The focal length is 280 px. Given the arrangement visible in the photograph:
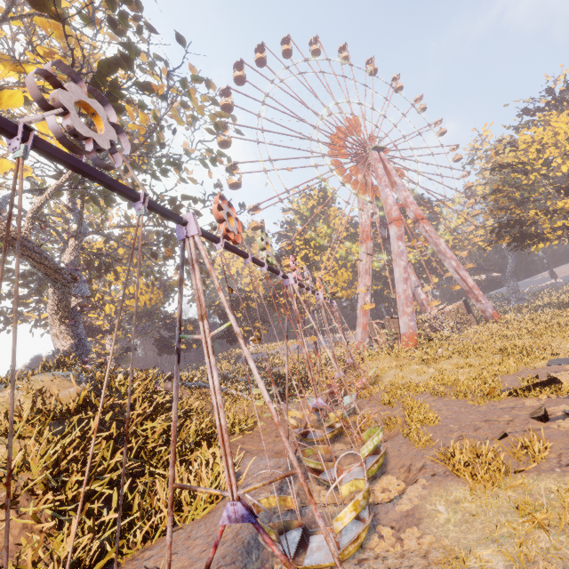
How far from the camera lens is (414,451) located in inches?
323

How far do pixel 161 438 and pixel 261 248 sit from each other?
7.24 m

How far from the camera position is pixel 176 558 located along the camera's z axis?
6031 mm

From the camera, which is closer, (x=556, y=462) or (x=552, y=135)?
(x=556, y=462)

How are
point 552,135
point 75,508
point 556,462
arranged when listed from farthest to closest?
1. point 552,135
2. point 75,508
3. point 556,462

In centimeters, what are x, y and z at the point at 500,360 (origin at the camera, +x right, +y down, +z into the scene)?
(1212, 426, 1593)

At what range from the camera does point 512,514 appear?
16.4ft

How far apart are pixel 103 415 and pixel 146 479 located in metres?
2.53

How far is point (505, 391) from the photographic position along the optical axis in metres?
11.3

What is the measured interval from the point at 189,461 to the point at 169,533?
668 centimetres

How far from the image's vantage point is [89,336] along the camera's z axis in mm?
42406

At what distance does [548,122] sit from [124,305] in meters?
53.1

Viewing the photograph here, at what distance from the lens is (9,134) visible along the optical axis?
98.9 inches

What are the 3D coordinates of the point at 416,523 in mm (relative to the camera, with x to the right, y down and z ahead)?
(2623, 4743, 5652)

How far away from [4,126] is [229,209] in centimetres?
456

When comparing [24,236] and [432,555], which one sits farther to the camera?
[24,236]

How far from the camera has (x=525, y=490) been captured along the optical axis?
214 inches

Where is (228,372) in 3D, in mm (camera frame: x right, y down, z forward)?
(-9113, 14361, 46656)

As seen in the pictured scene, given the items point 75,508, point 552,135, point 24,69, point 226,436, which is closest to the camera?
point 226,436

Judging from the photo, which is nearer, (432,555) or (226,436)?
(226,436)

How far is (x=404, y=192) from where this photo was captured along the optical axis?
38.3 metres

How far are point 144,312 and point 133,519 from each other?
162 ft

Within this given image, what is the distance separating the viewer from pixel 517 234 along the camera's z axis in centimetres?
3159
